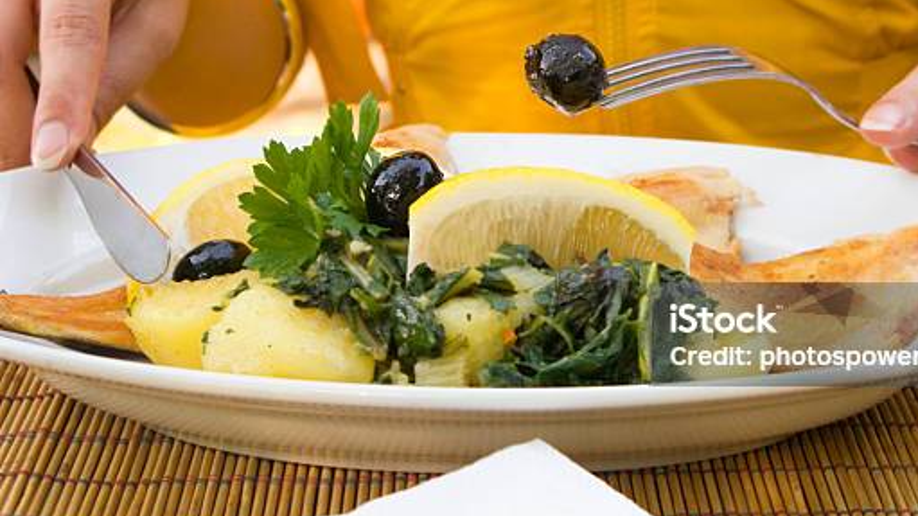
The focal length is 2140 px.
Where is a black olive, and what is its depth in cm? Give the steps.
Position in the image: (566, 72)
Opposite edges: (529, 47), (600, 96)
Size in the image = sqrt((600 - 529)^2 + (96 - 47)^2) = 86 px
Real size ≈ 2.5 cm
Distance from the camera = focal length * real size / size in the image = 2140 * 2.5 / 86 = 62.2 cm
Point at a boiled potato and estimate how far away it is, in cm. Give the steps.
Position in the image: (284, 340)
Opposite edges: (211, 328), (372, 358)
Size in the image = sqrt((372 - 211)^2 + (358 - 328)^2) = 164 px
Real size ≈ 4.0 cm
Distance from the camera = focal length * real size / size in the image = 2140 * 4.0 / 164 = 52.2 cm
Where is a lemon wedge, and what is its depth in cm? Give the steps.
Position in the image: (545, 218)
Opposite edges: (408, 218), (692, 229)
Size in the image = sqrt((692 - 408)^2 + (229 - 218)^2) = 284 px
Real size ≈ 7.5 cm
Distance from the camera = focal length * real size / size in the image = 2140 * 7.5 / 284 = 56.5 cm
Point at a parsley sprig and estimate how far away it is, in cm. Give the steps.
Position in the image: (313, 193)
Opposite edges: (259, 272), (376, 103)
Size in the image = sqrt((376 - 259)^2 + (272 - 103)^2) = 206 px
Real size ≈ 5.4 cm
Distance from the camera = focal length * real size / size in the image = 2140 * 5.4 / 206 = 56.1 cm
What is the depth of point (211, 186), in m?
0.621
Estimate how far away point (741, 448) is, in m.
0.530
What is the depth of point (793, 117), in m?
0.859
